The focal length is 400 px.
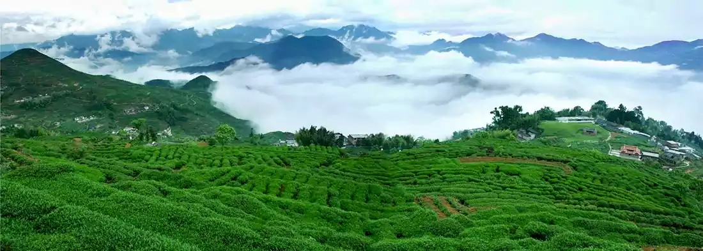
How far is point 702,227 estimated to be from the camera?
29.9 metres

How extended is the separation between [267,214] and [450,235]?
451 inches

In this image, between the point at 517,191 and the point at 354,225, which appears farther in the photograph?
the point at 517,191

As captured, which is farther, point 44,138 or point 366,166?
point 44,138

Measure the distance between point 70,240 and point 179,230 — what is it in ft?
15.2

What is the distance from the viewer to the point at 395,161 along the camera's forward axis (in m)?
54.4

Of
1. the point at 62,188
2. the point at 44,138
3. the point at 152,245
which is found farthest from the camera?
the point at 44,138

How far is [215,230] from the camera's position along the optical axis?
2100 centimetres

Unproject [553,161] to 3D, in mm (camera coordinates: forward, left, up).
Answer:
(53500, -26711, -4826)

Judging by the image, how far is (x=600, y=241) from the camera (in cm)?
2289

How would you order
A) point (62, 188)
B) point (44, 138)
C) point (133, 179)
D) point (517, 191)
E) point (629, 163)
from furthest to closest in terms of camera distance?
point (44, 138) > point (629, 163) > point (517, 191) > point (133, 179) > point (62, 188)

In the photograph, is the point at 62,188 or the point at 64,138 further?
the point at 64,138

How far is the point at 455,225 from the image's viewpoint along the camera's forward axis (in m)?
26.1

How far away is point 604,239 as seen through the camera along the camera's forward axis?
24.4 m

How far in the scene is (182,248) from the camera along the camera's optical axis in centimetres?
1859

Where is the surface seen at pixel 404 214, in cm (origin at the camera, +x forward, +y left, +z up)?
(2953, -390, -654)

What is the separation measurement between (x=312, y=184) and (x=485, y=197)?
1509 centimetres

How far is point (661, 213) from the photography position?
33.3 m

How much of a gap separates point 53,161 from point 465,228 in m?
32.3

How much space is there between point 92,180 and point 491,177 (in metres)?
35.7

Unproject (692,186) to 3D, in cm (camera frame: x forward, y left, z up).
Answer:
(4428, -3738, -673)

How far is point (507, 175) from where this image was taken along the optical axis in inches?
1708

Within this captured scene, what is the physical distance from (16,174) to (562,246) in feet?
107
